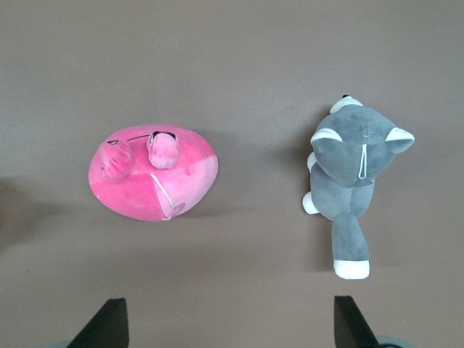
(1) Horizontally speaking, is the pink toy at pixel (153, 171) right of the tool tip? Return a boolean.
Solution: False
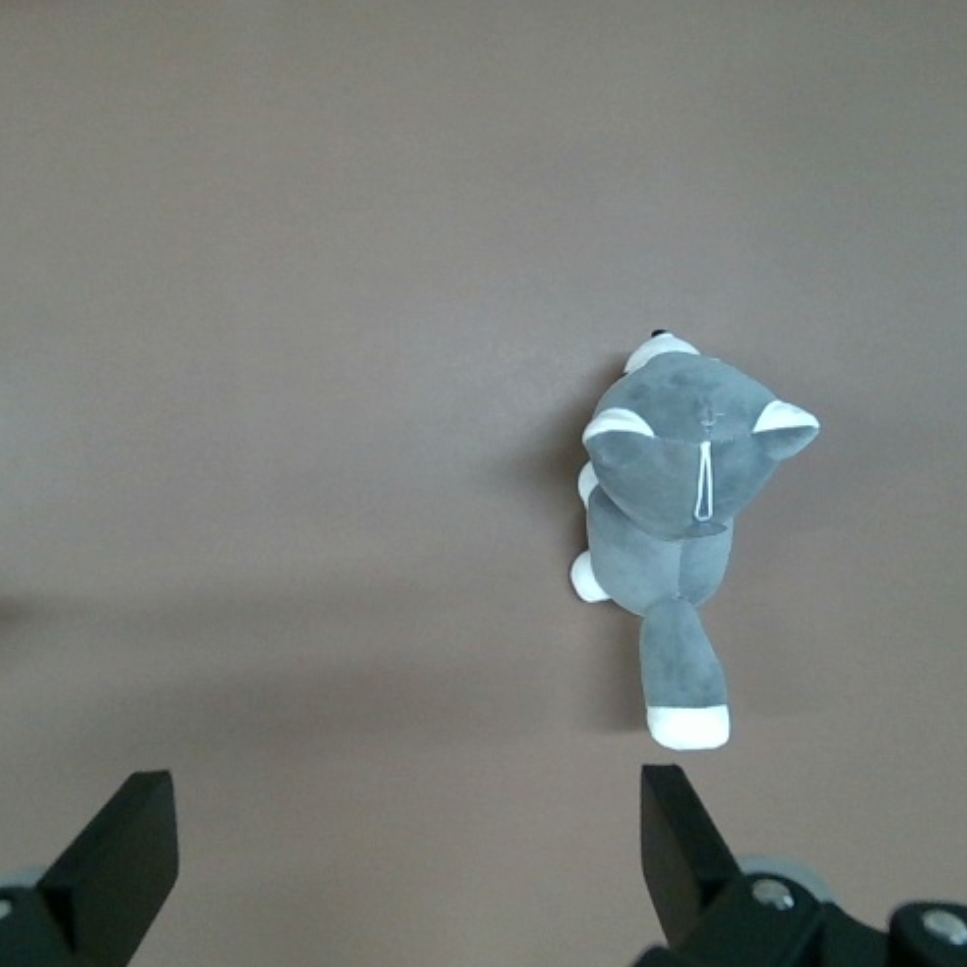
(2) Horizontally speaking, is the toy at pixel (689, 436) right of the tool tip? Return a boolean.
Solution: True
